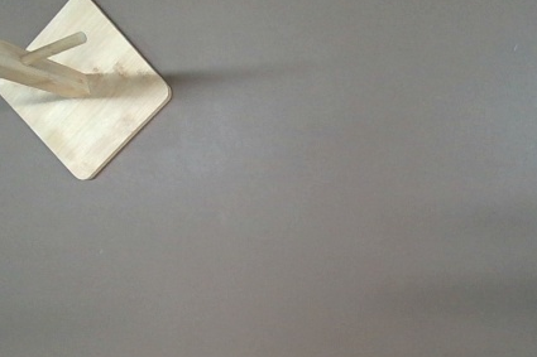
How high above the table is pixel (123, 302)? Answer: 0.0 centimetres
